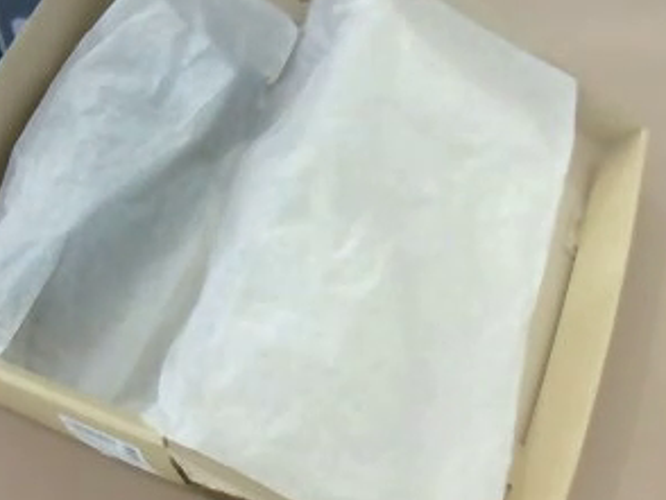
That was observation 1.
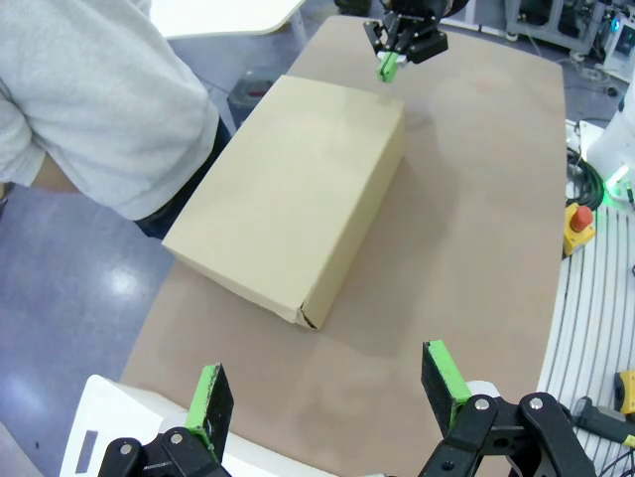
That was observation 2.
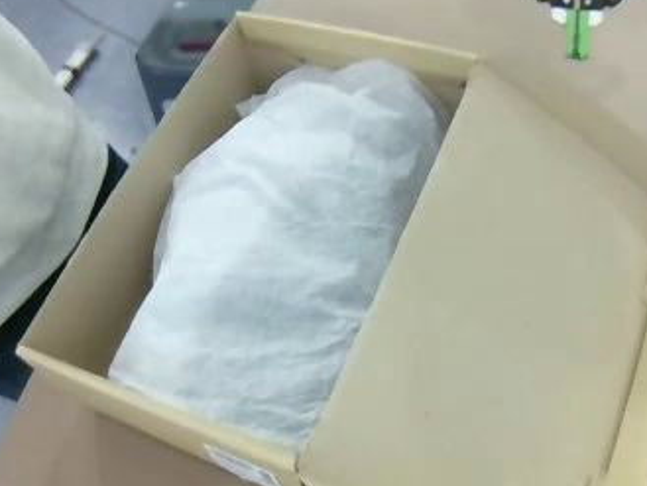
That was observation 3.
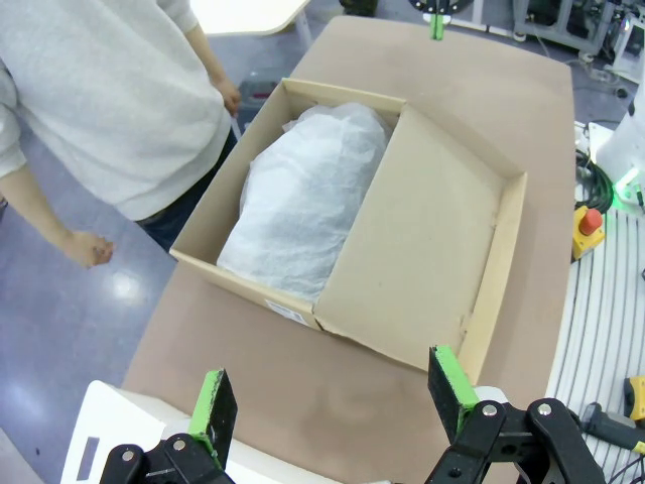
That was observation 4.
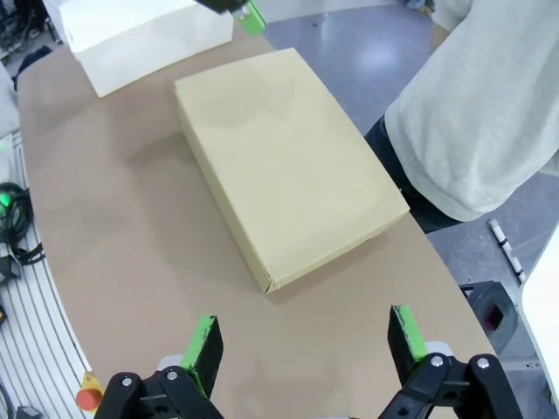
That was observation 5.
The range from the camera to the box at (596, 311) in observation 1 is 19.9 in.
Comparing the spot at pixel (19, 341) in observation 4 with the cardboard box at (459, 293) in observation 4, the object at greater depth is the spot at pixel (19, 341) in observation 4.
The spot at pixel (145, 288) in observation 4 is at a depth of 67.1 in.
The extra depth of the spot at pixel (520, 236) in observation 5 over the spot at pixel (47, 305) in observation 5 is 42.6 in.
